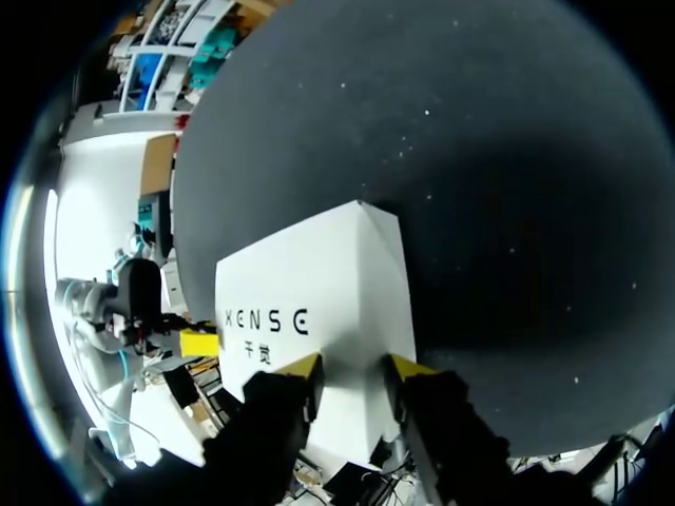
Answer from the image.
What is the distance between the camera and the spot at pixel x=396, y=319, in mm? 125 millimeters
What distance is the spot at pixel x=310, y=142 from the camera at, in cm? 16.4 centimeters
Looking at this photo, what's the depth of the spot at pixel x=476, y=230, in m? 0.110 meters
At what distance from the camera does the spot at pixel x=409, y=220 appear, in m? 0.132 meters
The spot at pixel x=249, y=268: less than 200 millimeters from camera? yes
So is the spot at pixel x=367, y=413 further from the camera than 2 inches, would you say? yes
